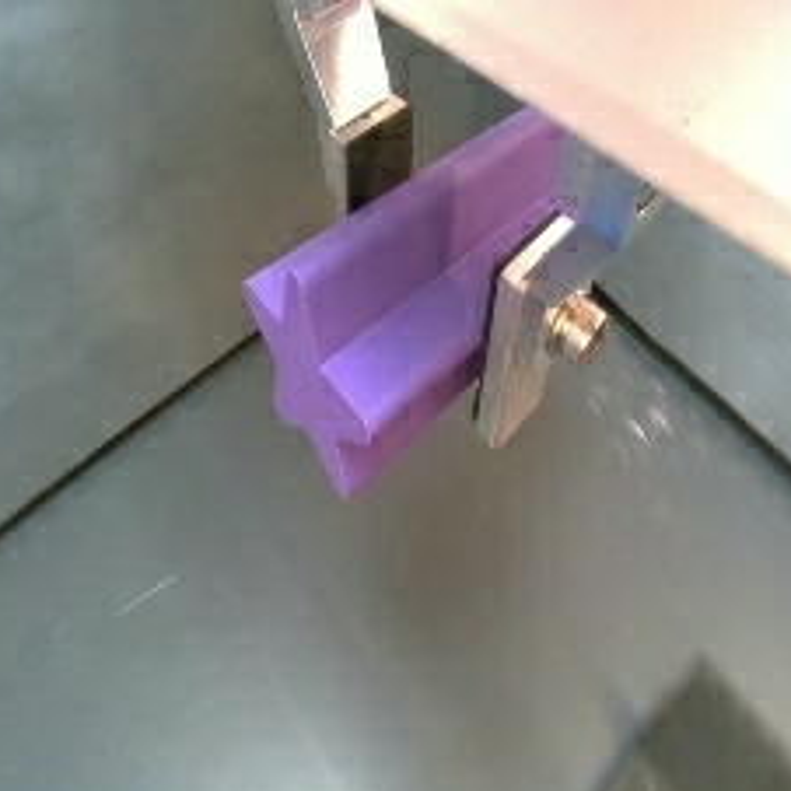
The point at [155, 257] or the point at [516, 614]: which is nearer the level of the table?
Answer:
the point at [516, 614]
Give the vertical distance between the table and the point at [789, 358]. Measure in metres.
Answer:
~0.032 metres
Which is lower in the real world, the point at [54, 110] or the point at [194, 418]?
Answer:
the point at [194, 418]
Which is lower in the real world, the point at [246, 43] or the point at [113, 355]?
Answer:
the point at [113, 355]
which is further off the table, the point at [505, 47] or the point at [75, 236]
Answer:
the point at [505, 47]
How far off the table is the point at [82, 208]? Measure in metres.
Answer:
~0.070 metres
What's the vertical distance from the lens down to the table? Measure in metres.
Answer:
~0.247 metres
